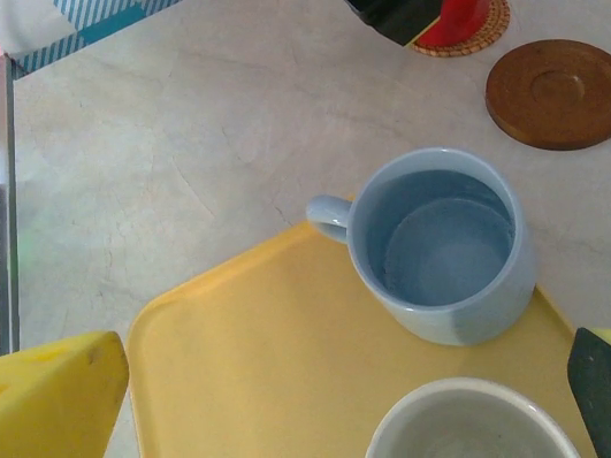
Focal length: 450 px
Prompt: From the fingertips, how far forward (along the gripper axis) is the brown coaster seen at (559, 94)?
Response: About 28.8 cm along the axis.

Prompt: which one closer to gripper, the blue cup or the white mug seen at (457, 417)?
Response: The white mug sits closer.

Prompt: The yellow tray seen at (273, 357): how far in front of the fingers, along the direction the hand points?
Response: Something like 15.3 cm.

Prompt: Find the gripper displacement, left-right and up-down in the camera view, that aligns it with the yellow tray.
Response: It needs 4.8 cm left and 16.8 cm down.

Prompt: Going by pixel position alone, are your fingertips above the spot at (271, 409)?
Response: Yes.

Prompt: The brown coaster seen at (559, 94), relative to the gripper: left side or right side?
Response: Pretty sure it's right.

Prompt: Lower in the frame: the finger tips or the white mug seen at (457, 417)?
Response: The white mug seen at (457, 417) is lower in the frame.

